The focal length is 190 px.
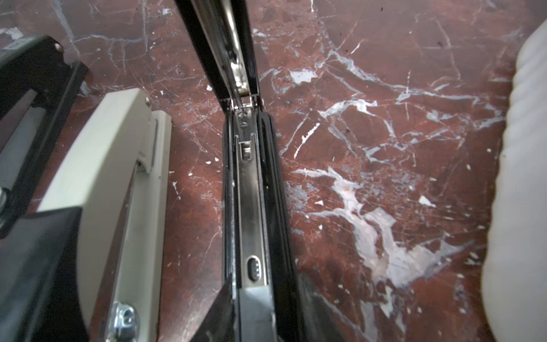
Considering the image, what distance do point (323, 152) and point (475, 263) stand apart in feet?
0.32

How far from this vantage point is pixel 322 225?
0.12m

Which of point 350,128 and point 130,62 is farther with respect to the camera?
point 130,62

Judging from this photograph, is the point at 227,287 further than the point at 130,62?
No

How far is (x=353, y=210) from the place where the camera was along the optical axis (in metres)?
0.12

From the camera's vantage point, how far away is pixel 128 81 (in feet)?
0.57

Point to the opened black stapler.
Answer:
(251, 193)

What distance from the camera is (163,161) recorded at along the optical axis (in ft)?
0.44

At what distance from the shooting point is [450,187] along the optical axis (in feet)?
0.38

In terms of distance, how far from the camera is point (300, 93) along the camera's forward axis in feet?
0.50

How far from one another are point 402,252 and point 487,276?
3.2 centimetres

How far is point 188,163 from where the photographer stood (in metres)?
0.14

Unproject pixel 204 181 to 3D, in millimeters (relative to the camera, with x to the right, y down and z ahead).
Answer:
(-43, 6, 132)

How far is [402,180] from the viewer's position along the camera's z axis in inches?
4.73

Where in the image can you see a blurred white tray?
[520, 177]

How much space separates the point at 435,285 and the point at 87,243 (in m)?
0.17

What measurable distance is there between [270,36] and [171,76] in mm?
97

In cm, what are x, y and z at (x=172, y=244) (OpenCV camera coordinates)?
(-5.8, 4.2, 12.0)

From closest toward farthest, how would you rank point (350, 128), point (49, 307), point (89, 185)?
point (49, 307), point (89, 185), point (350, 128)
